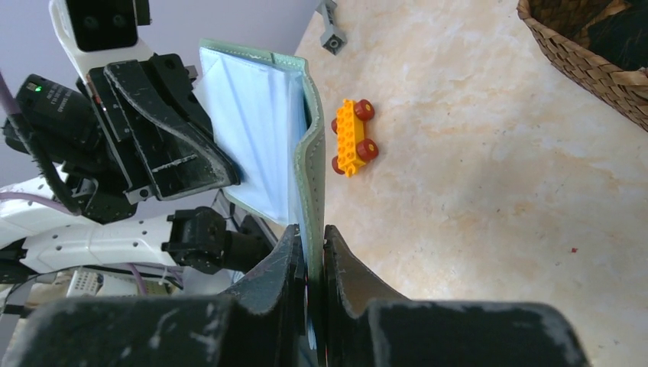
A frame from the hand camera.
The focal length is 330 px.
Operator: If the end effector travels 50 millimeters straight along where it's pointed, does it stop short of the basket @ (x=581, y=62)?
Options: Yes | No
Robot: Yes
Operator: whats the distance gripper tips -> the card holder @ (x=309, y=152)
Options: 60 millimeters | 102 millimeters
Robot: 60 millimeters
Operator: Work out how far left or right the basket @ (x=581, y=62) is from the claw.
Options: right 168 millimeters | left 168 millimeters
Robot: right 168 millimeters
